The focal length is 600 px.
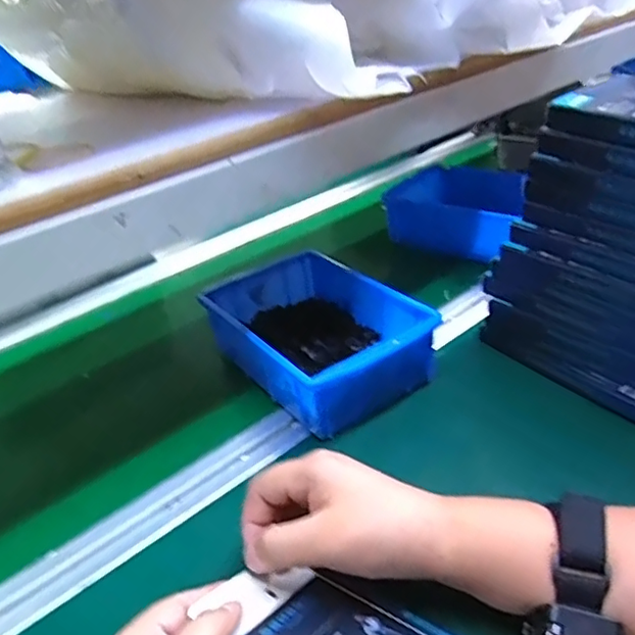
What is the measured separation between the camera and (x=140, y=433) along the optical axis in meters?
0.752

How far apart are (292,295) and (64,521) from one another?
29.7 centimetres

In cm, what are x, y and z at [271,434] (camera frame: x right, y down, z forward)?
(-3.8, 9.7, 49.1)

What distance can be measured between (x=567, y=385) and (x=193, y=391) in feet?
1.458

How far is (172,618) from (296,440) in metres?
0.194

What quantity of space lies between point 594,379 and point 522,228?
0.135 meters

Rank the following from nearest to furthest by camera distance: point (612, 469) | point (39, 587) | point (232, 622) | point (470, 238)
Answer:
point (232, 622) → point (39, 587) → point (612, 469) → point (470, 238)

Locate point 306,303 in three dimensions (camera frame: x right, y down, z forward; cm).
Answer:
(-1.1, -1.4, 61.0)

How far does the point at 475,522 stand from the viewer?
1.027 feet

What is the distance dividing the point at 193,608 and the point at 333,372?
0.187m

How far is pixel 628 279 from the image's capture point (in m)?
0.426

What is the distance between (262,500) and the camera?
34.6cm

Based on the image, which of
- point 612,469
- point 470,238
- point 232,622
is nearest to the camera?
point 232,622

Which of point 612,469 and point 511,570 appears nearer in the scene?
point 511,570

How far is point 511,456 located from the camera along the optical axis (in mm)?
482

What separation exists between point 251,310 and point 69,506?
24.5 centimetres

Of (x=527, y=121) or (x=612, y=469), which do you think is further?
(x=527, y=121)

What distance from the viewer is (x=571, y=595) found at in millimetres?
285

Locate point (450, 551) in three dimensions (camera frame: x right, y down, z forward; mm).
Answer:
(68, 120, 302)

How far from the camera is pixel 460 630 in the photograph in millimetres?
320

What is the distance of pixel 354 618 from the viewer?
32.0 centimetres

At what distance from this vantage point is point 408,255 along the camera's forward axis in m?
0.756

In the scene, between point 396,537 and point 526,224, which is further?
point 526,224
